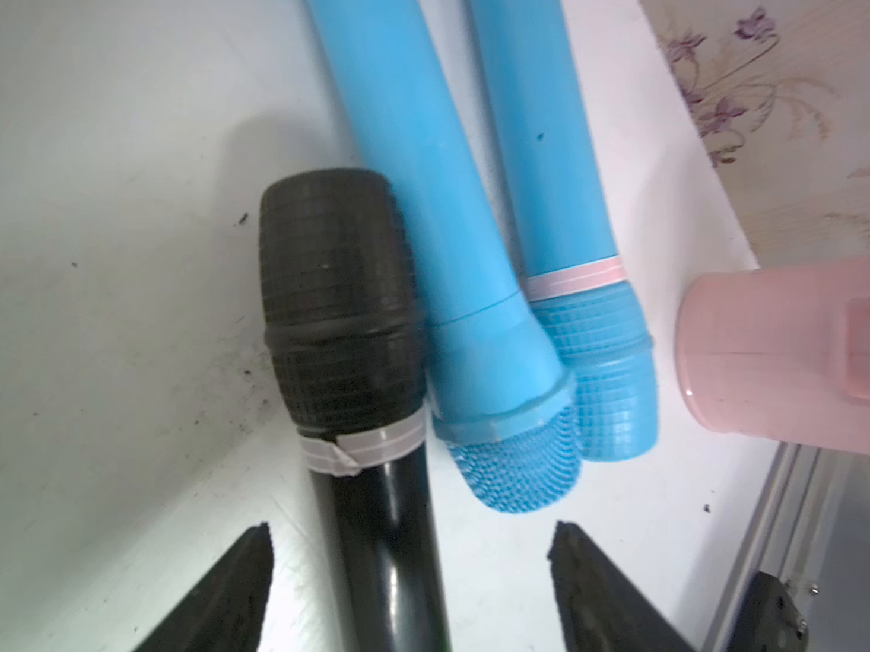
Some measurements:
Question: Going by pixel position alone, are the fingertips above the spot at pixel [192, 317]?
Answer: No.

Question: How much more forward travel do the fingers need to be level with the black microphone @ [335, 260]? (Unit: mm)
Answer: I'd say 29 millimetres.

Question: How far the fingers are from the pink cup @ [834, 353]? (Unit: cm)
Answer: 19.6 centimetres in a straight line.

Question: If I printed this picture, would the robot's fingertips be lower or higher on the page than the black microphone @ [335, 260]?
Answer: The robot's fingertips are lower in the picture.

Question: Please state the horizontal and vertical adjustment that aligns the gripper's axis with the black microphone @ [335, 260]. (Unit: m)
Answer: Move 0.019 metres left and 0.057 metres up.

